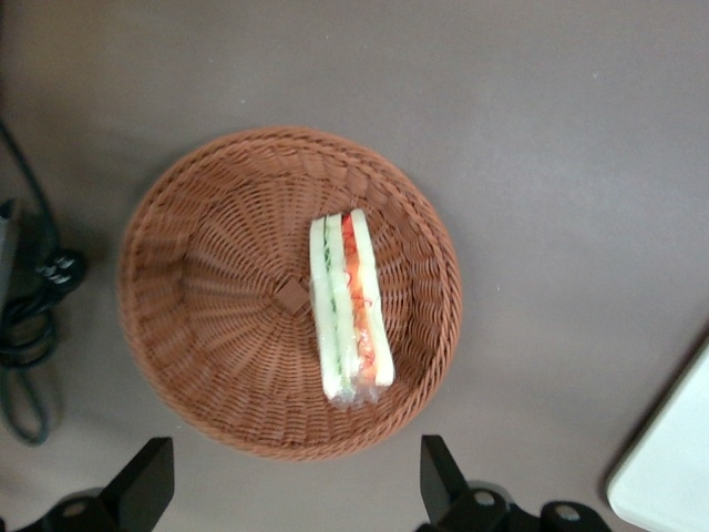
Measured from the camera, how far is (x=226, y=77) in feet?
1.214

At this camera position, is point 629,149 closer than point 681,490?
Yes

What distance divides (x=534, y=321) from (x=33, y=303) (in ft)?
1.567

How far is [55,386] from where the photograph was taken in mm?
451

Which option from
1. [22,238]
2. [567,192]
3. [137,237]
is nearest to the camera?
[137,237]

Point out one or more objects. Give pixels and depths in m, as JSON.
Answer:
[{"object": "basket", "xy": [211, 277], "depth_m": 0.395}]

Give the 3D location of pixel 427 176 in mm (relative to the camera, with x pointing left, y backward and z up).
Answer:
(-61, -380, 84)

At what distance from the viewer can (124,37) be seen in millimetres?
367

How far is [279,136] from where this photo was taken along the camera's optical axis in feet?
1.094

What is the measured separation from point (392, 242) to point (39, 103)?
34.1 centimetres

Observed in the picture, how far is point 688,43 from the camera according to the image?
1.133ft

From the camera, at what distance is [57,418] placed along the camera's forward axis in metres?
0.460

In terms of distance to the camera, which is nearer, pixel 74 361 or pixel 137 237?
pixel 137 237

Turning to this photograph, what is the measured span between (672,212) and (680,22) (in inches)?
5.94

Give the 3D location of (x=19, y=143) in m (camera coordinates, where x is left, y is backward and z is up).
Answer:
(0.311, -0.393, 0.118)

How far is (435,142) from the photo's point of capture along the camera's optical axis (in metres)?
0.373

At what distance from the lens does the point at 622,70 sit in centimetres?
35.2

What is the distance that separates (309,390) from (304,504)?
0.149m
